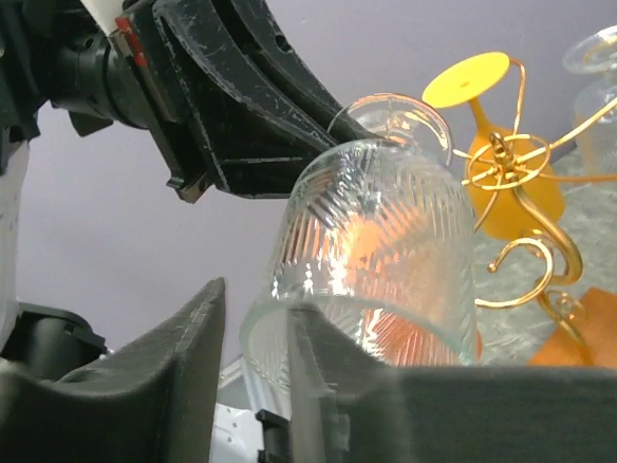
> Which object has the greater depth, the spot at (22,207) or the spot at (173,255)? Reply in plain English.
The spot at (173,255) is further away.
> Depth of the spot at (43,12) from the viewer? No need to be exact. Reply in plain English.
Approximately 223 millimetres.
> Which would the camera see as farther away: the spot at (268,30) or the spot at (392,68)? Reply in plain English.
Probably the spot at (392,68).
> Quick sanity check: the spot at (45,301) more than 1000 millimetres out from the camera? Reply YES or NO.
NO
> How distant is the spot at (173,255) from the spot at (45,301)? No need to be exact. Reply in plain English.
Straight line: 209 millimetres.
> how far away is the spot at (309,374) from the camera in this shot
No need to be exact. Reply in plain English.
That's 76 millimetres.
